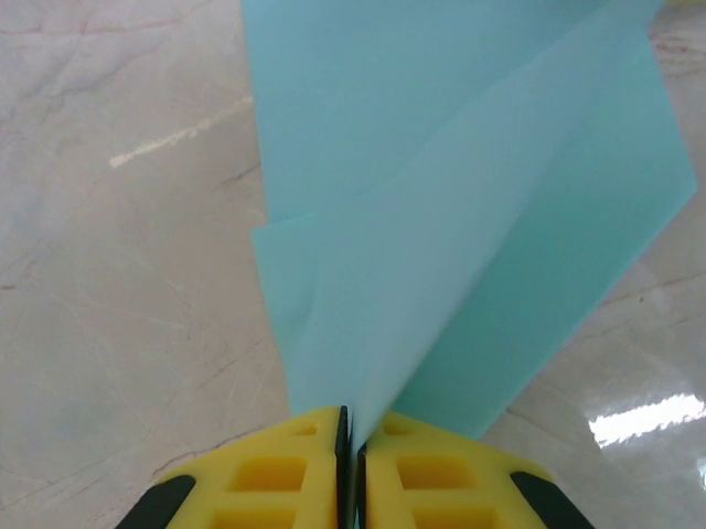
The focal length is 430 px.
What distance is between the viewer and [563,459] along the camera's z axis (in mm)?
97

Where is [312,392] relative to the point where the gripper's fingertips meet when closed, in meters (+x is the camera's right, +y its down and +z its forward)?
(-0.009, -0.004, 0.013)

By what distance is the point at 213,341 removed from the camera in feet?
0.364

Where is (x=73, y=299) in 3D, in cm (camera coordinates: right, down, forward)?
(-7.5, 0.9, 11.8)

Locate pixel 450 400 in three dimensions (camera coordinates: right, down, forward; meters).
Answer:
(0.024, 0.031, 0.100)

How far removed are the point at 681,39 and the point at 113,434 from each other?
17.1 centimetres

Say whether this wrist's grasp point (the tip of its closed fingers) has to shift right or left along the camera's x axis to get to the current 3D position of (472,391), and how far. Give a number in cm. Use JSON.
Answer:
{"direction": "right", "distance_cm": 2.8}

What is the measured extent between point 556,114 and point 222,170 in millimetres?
85

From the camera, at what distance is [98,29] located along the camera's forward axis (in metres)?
0.123

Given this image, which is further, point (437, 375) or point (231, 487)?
point (437, 375)

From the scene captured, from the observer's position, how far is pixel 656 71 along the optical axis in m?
0.101

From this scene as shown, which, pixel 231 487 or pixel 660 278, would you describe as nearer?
pixel 231 487

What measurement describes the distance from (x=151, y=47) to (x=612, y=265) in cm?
13.3

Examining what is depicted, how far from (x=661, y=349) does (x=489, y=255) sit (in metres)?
0.043

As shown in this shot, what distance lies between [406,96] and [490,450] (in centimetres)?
8.2

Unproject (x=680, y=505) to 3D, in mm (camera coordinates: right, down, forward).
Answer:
(72, 52, 93)

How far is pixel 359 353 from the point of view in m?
0.104

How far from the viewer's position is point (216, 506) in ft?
0.184

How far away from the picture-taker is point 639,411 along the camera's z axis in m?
0.096

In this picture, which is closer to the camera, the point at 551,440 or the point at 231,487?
the point at 231,487

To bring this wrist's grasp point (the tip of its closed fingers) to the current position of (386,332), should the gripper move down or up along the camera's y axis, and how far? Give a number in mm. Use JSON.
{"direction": "up", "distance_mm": 19}

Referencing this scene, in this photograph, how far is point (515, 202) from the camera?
10.2cm

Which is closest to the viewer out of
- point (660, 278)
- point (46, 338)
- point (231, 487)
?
point (231, 487)

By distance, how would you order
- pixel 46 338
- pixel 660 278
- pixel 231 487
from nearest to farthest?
pixel 231 487 < pixel 660 278 < pixel 46 338

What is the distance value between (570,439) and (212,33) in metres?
0.137

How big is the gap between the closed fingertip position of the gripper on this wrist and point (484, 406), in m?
0.032

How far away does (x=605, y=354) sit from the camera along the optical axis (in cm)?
9.8
